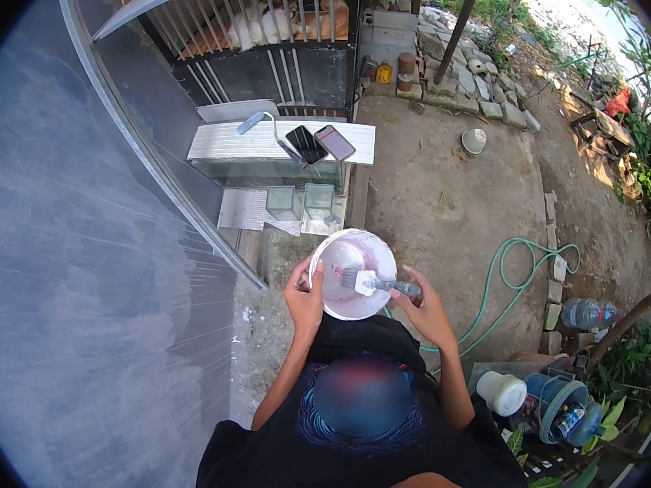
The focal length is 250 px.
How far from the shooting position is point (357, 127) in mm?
800

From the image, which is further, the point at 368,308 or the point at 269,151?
the point at 269,151

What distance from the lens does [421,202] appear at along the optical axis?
1.466 metres

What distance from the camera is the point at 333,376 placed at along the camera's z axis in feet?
1.219

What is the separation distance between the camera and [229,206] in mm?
1159

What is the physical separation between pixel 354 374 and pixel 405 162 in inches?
57.04

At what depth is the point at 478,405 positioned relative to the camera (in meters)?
0.788

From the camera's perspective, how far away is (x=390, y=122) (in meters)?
1.548

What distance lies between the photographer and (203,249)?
1.068 meters

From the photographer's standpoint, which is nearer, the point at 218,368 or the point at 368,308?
the point at 368,308

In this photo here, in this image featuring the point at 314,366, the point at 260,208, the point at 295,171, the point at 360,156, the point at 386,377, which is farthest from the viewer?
the point at 260,208

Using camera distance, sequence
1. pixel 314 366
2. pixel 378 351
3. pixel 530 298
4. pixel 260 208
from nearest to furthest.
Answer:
pixel 314 366 < pixel 378 351 < pixel 260 208 < pixel 530 298

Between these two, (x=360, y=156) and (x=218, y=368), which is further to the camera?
(x=218, y=368)

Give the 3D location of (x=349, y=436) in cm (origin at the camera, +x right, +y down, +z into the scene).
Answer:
(2.6, 21.7, 22.2)

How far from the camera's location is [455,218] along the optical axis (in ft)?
4.738

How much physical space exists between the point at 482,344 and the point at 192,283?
170.7 cm

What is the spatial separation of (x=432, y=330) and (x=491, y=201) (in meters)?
1.468

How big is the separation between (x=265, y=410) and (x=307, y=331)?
0.175 metres

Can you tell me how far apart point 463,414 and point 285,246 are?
4.242ft

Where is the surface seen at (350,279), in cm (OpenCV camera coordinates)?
(5.6, 8.1, 56.8)

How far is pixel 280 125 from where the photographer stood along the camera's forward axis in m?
0.830

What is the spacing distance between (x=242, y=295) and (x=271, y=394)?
111.5 centimetres

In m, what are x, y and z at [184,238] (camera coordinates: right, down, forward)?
(-0.583, -0.022, 0.926)
